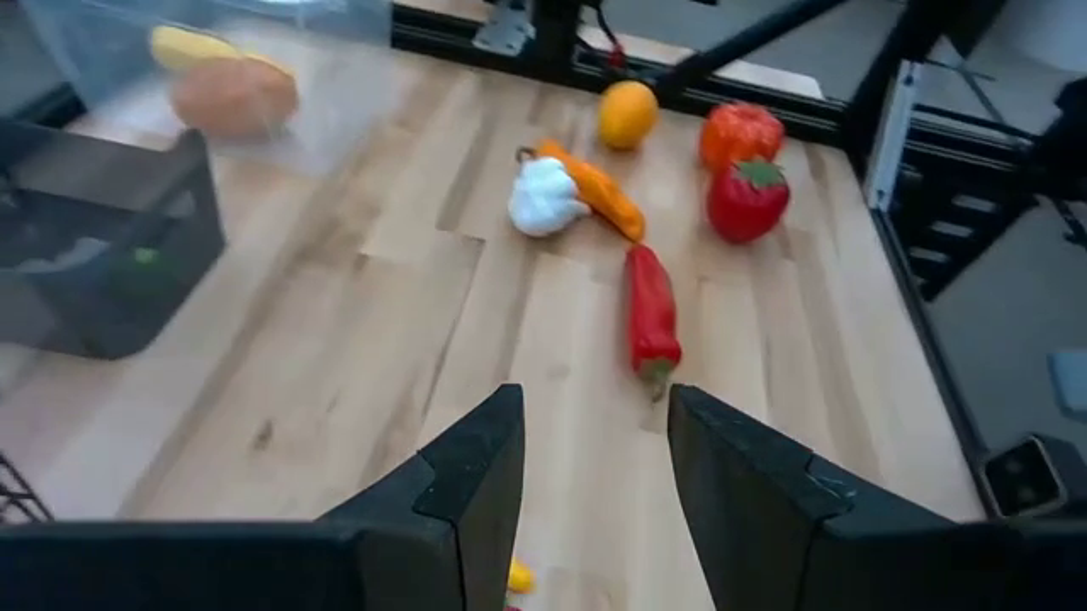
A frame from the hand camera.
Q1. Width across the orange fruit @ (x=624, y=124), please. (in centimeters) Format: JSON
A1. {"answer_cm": 5.7}

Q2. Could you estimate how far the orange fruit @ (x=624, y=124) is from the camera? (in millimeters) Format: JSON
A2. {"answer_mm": 531}

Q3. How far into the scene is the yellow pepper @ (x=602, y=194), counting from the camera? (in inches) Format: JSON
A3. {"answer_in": 18.1}

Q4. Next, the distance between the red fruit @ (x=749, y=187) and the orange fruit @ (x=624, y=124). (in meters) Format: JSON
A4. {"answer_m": 0.146}

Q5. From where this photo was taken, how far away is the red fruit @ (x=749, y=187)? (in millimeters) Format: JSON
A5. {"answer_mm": 450}

